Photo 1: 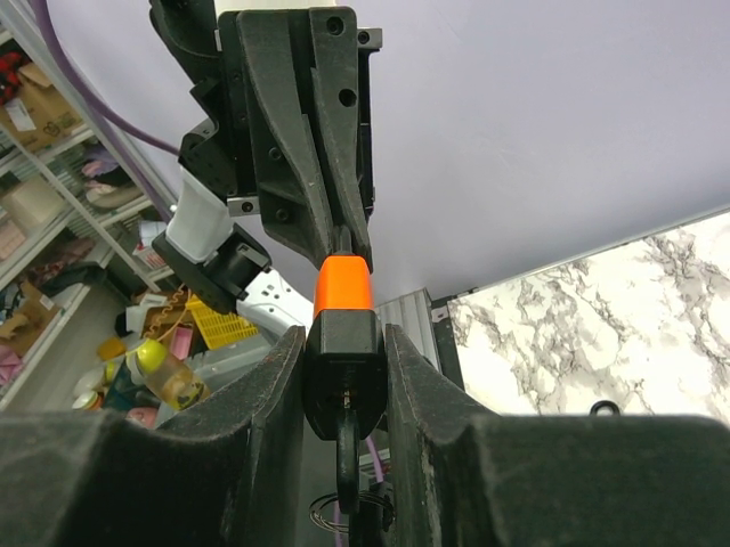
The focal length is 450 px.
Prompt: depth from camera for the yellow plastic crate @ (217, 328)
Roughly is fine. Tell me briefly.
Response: Approximately 195 cm.

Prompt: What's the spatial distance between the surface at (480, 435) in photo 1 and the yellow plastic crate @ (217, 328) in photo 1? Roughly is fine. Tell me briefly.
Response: Approximately 204 cm.

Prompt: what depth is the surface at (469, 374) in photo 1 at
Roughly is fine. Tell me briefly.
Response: Estimated at 67 cm.

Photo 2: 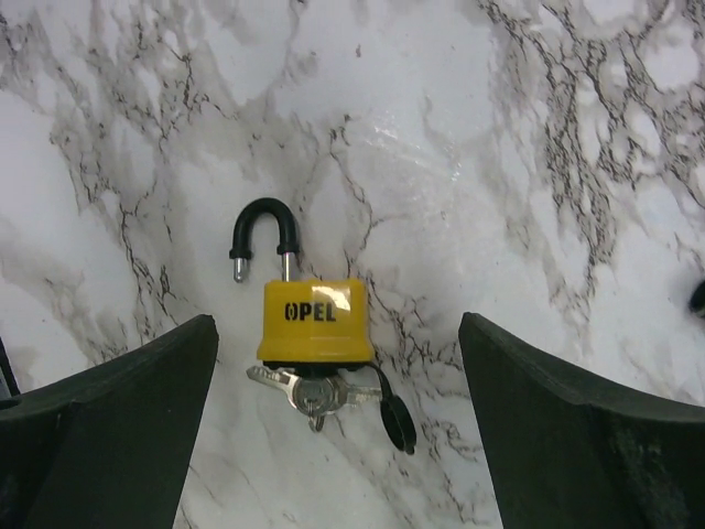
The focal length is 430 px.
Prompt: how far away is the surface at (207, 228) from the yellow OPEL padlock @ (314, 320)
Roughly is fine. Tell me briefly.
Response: It comes to 8 cm.

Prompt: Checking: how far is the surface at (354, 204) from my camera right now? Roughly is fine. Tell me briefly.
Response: The camera is 21 cm from the surface at (354, 204).

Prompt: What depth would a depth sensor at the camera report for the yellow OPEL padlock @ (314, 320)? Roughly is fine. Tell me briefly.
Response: The depth is 18 cm.

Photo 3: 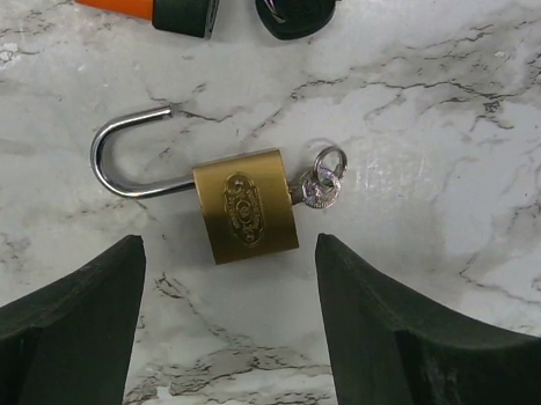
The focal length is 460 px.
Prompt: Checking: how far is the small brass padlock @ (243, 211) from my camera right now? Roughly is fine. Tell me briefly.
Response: That's 16 cm.

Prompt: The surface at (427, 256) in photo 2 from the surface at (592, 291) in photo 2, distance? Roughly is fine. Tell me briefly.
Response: About 7 cm, straight-line.

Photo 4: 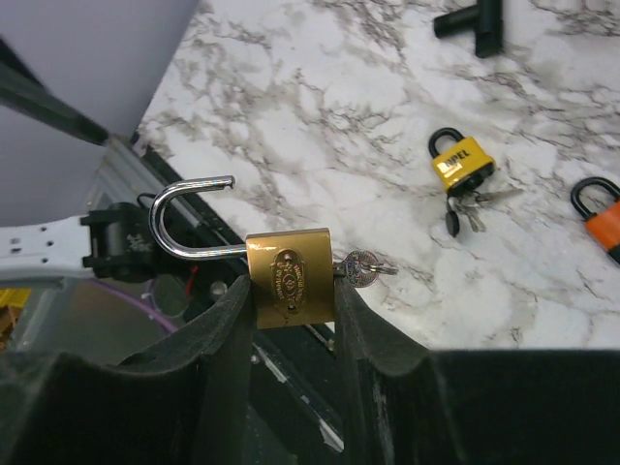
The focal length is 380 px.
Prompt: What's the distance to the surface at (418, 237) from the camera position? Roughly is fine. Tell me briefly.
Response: Its depth is about 38 cm.

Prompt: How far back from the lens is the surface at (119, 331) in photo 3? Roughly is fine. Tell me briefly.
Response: Somewhere near 12 cm.

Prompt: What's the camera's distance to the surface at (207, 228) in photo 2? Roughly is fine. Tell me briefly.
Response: It's 22 cm away.

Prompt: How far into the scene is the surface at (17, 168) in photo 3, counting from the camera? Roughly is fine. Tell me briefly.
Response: The camera is 16 cm from the surface at (17, 168) in photo 3.

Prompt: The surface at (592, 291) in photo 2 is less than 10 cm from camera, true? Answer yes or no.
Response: no

